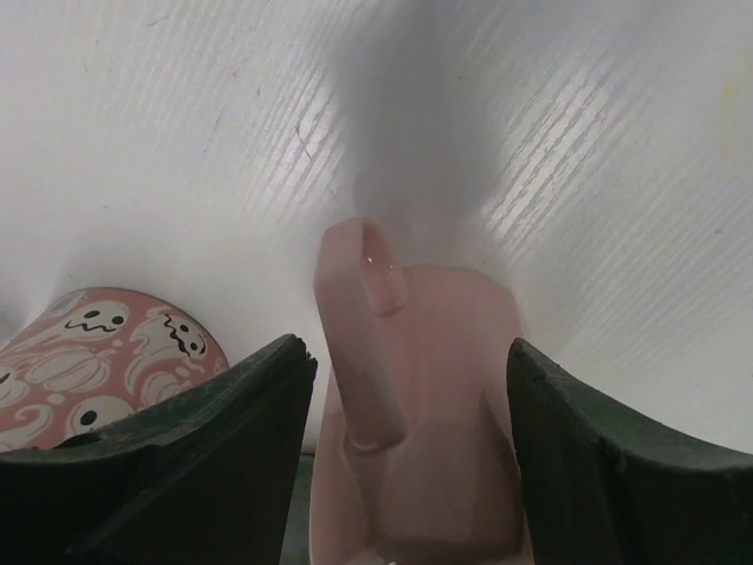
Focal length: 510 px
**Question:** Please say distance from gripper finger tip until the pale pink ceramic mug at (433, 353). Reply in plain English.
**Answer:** Right now, the pale pink ceramic mug at (433, 353) is 1.1 centimetres from the gripper tips.

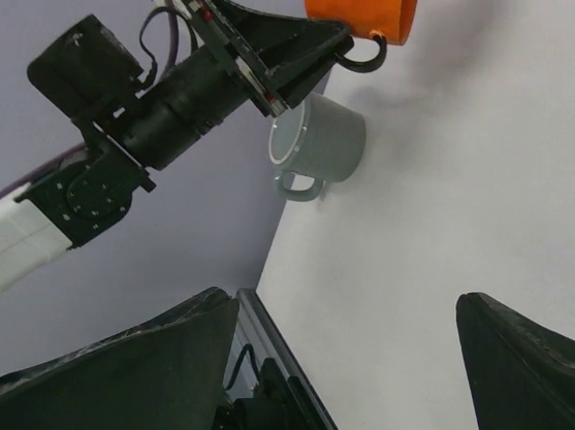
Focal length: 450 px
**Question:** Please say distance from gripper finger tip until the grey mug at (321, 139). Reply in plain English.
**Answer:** Right now, the grey mug at (321, 139) is 37.9 centimetres from the gripper tips.

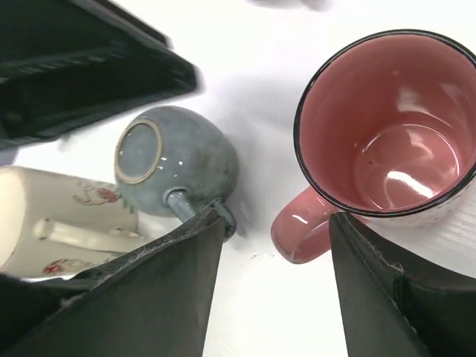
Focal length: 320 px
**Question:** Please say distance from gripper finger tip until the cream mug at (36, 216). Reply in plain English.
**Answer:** Right now, the cream mug at (36, 216) is 23.4 centimetres from the gripper tips.

